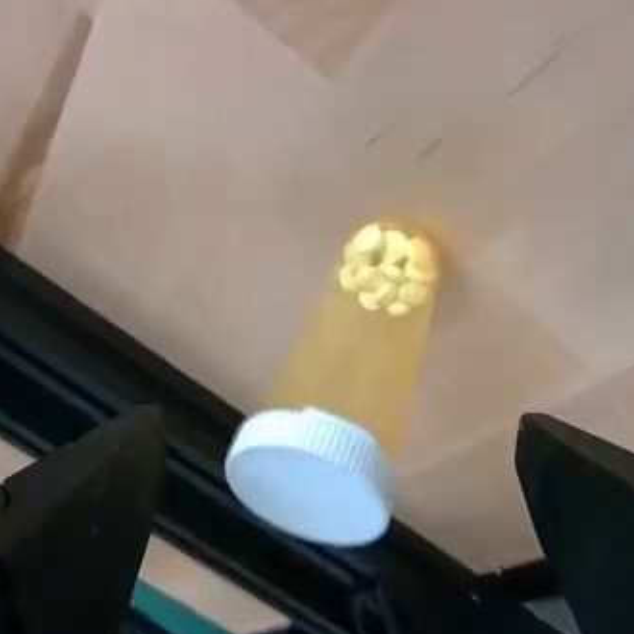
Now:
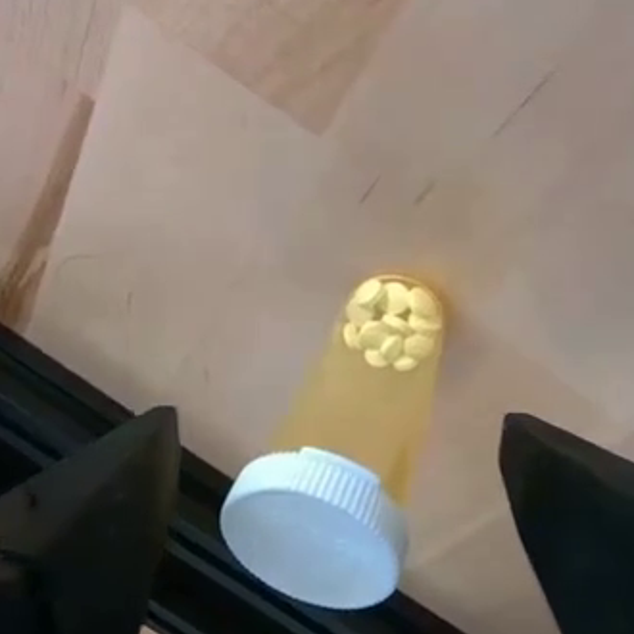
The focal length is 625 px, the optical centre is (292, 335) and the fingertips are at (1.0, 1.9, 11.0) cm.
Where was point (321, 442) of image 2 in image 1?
[319, 395]
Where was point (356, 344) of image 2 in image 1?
[351, 287]
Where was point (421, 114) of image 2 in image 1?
[435, 68]
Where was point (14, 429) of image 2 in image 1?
[8, 345]
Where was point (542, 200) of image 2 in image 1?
[547, 164]
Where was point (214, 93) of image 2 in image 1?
[221, 23]
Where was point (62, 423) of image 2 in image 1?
[57, 342]
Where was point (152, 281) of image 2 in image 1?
[149, 206]
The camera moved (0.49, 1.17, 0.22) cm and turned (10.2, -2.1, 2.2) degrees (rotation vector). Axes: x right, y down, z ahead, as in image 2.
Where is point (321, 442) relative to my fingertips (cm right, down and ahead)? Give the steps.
Same point in image 1: (319, 395)
Lens distortion: small
With the camera's turn undone = (319, 395) rotated by (-10.2, 2.1, -2.2) degrees = (348, 509)
Parallax in y = 509 - 442 = 67 px
Pixels from centre = 509 - 335 = 174 px
Depth = (focal length * move down - pixels from centre * move ahead) / parallax = (625 * 1.17 - 174 * 0.22) / 67 = (731.25 - 38.28) / 67 = 692.97 / 67 = 10.3 cm
Right of the camera = (x - centre x) * depth / focal length = (321 - 292) * 10.3 / 625 = 0.5 cm
Down from the camera = (y - centre y) * depth / focal length = (442 - 335) * 10.3 / 625 = 1.8 cm
Offset = (right, down, depth) - fingertips = (0.5, 1.8, 10.3) - (1.0, 1.9, 11.0) = (-0.5, -0.1, -0.7) cm
Between the fingers? yes
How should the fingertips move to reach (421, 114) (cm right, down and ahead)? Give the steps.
Same point in image 1: (435, 68)
Lens distortion: small
With the camera's turn undone = (435, 68) rotated by (-10.2, 2.1, -2.2) degrees = (443, 184)
Parallax in y = 184 - 114 = 70 px
Pixels from centre = 184 - 335 = -151 px
Depth = (focal length * move down - pixels from centre * move ahead) / parallax = (625 * 1.17 - (-151) * 0.22) / 70 = (731.25 - (-33.22)) / 70 = 764.47 / 70 = 10.9 cm
Right of the camera = (x - centre x) * depth / focal length = (421 - 292) * 10.9 / 625 = 2.2 cm
Down from the camera = (y - centre y) * depth / focal length = (114 - 335) * 10.9 / 625 = -3.9 cm
Offset = (right, down, depth) - fingertips = (2.2, -3.9, 10.9) - (1.0, 1.9, 11.0) = (1.2, -5.8, -0.1) cm
Between the fingers? no
